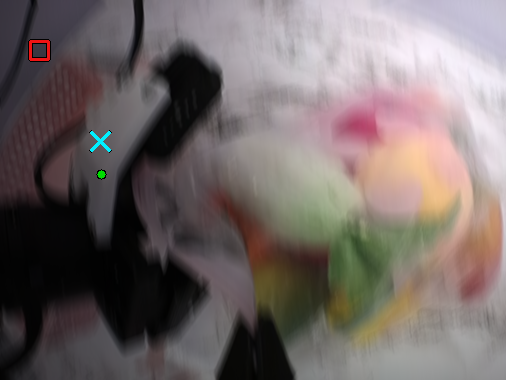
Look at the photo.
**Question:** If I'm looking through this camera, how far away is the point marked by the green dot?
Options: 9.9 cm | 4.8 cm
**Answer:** 9.9 cm

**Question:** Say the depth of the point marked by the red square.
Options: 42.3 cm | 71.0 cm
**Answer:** 42.3 cm

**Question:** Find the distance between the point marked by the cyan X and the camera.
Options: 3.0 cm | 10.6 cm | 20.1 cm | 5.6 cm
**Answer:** 10.6 cm

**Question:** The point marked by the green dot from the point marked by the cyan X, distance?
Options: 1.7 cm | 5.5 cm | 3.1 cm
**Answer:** 1.7 cm

